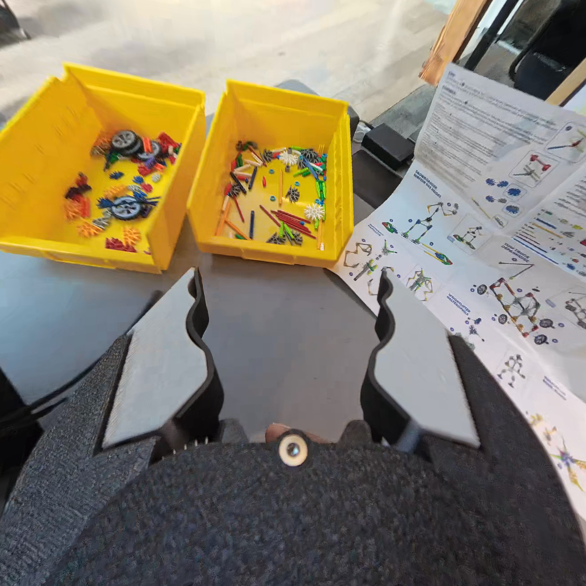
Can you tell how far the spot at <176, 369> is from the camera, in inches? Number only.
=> 2.9
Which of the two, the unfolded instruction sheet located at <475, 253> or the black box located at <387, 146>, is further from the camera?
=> black box
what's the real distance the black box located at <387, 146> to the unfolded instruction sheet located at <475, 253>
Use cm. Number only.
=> 28.8
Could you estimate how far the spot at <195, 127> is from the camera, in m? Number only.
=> 0.372
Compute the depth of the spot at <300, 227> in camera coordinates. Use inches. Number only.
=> 17.1
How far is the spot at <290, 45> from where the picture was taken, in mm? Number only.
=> 1945
